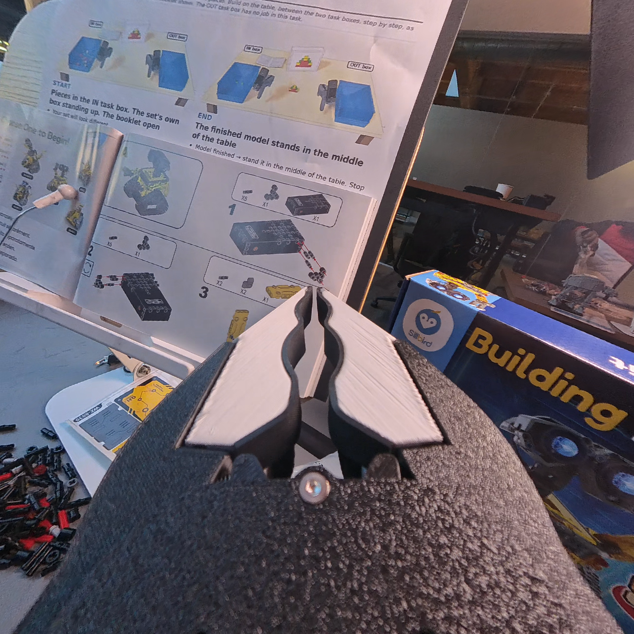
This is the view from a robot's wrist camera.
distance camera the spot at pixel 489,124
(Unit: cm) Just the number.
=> 275.7
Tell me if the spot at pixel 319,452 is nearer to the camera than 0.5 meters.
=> Yes
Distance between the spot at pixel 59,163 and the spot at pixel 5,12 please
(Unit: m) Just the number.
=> 7.548
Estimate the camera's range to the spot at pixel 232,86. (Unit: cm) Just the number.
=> 17.6
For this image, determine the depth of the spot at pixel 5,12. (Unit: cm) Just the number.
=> 408.7
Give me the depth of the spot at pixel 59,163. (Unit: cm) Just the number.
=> 20.3
